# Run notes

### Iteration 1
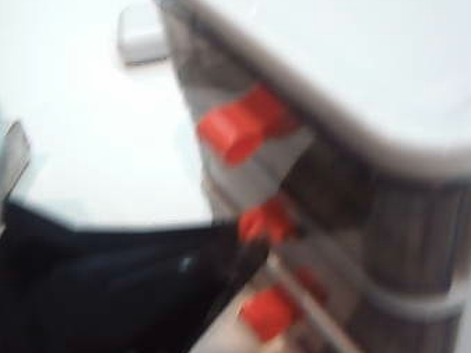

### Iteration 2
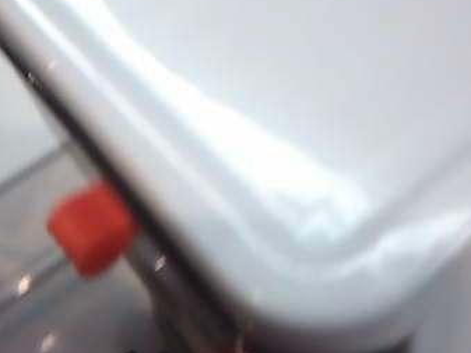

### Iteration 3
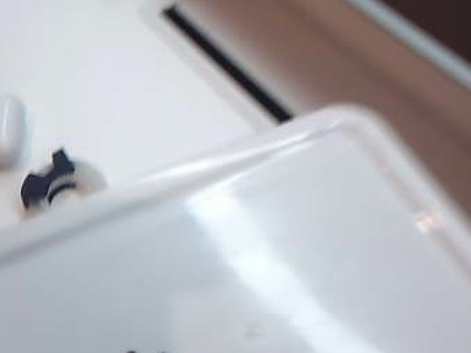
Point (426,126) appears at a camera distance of 457 mm.
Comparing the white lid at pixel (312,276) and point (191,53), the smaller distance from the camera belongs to the white lid at pixel (312,276).
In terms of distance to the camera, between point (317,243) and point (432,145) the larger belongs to point (432,145).
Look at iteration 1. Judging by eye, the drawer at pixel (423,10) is 162 mm from the camera.
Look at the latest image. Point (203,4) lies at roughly 521 mm from the camera.
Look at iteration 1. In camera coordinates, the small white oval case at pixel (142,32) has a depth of 425 mm.
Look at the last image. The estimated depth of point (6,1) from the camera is 509 mm.
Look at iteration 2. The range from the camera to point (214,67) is 114 mm.
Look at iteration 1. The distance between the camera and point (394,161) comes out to 136 mm.
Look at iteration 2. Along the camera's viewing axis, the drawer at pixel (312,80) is 108 mm out.
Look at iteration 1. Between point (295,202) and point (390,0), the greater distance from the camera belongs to point (295,202).
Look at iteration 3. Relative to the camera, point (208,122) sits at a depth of 446 mm.
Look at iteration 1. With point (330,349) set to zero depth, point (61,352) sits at -68 mm.
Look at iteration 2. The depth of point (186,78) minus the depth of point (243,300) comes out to 26 mm.
